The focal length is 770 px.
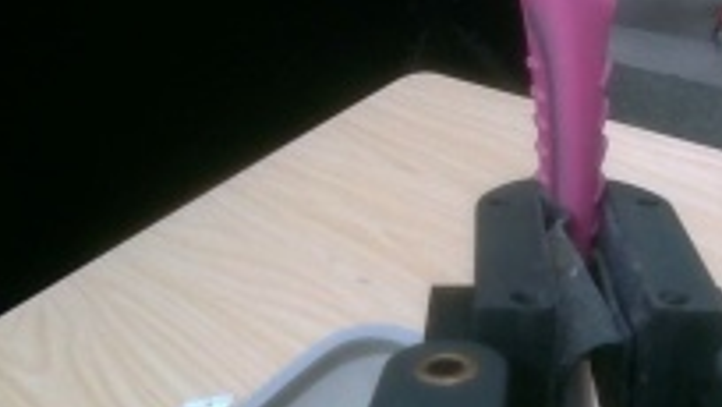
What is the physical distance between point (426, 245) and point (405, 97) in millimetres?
193

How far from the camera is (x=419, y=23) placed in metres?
1.077

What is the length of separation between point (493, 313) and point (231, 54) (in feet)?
2.841

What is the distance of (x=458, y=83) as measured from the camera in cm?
60.8

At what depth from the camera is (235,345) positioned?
1.421 feet

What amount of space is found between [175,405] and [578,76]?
1.181 ft

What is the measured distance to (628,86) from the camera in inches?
69.57

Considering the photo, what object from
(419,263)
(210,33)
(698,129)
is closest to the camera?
(419,263)

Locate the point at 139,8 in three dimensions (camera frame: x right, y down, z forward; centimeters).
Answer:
(-22.1, -20.0, 83.3)

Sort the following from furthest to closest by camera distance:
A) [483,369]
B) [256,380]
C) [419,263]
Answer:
1. [419,263]
2. [256,380]
3. [483,369]

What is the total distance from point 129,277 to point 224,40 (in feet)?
1.459

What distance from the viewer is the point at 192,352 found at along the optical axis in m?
0.438

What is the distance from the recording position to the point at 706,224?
15.69 inches

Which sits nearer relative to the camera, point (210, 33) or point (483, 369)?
point (483, 369)

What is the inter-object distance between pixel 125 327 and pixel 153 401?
0.071m

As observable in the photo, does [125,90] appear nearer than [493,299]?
No

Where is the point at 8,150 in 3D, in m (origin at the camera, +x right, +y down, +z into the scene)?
(-0.327, -0.051, 0.794)

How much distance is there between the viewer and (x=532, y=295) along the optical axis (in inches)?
2.97

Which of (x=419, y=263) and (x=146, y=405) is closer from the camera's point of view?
(x=146, y=405)

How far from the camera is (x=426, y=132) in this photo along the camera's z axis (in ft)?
1.840

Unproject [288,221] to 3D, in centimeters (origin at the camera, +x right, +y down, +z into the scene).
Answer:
(-4.4, 1.1, 51.7)

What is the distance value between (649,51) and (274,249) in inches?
63.15

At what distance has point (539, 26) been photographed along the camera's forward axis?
0.088m
